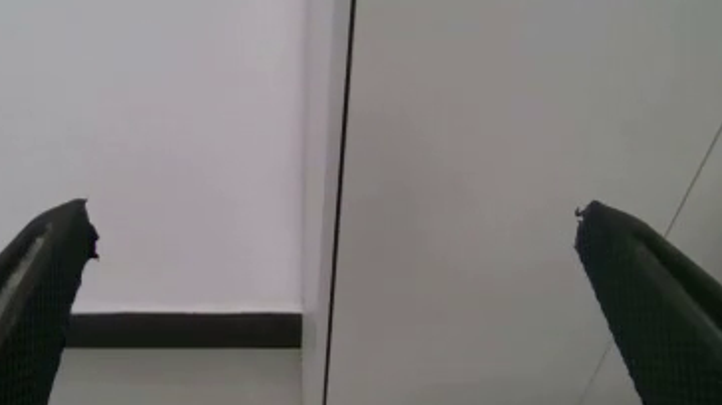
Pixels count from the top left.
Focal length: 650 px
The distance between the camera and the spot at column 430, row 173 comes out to 35.6 cm.
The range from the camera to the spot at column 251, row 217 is 63.6 cm.
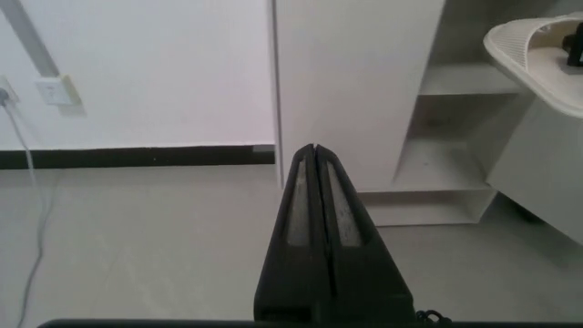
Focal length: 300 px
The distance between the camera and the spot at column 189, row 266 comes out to 56.7 cm.
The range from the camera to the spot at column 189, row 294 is 53.0 cm.
